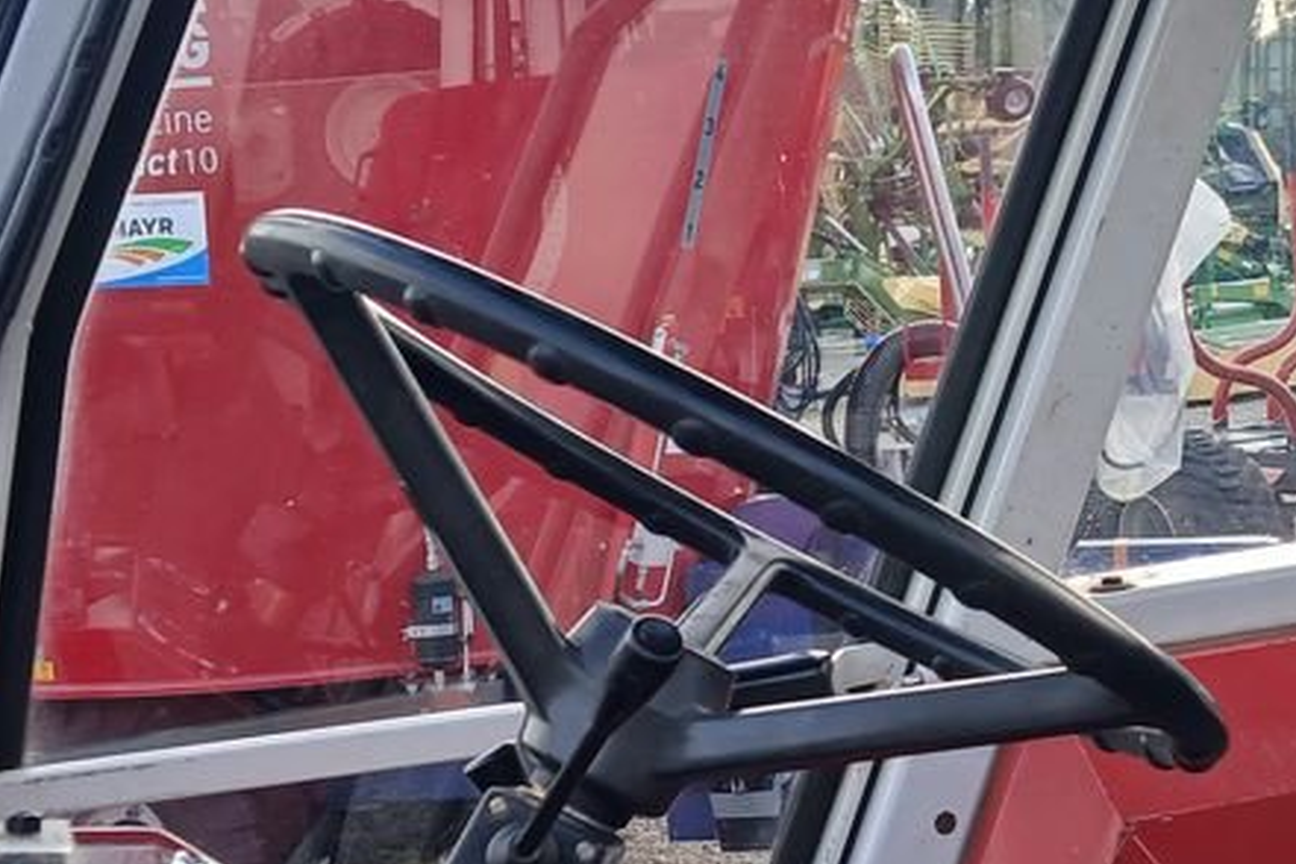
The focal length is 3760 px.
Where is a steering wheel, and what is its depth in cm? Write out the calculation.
Pixel: (674, 668)
Edge pixels: (242, 251), (1203, 765)
Span in the image = sqrt((1203 - 242)^2 + (765 - 251)^2) = 1090 px
True span ≈ 44.2 cm
Depth = focal length * true span / span in the image = 3760 * 44.2 / 1090 = 152.5 cm
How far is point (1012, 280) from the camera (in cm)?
216.2
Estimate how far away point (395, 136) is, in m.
2.910
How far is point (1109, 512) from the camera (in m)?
2.161
